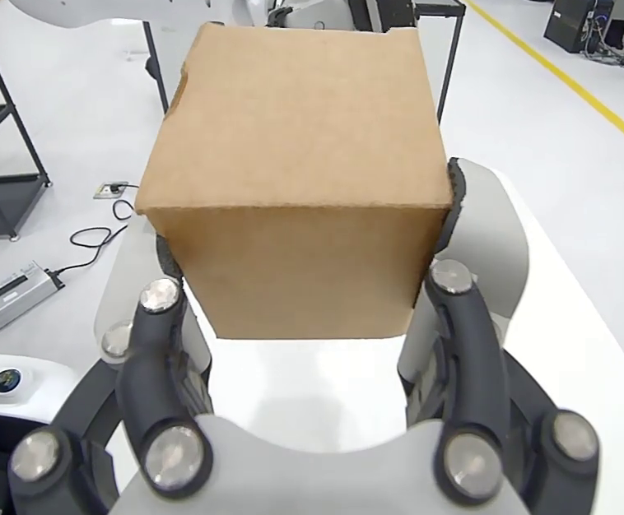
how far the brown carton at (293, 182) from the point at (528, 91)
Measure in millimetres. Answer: It's about 2897 mm.
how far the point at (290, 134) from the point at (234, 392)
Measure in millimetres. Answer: It's about 410 mm.
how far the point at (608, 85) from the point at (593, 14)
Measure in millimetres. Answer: It's about 724 mm.
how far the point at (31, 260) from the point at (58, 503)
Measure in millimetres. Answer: It's about 1621 mm.
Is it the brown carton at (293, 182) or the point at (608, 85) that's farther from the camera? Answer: I think the point at (608, 85).
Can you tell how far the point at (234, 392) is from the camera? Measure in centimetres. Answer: About 46.5 cm from the camera.
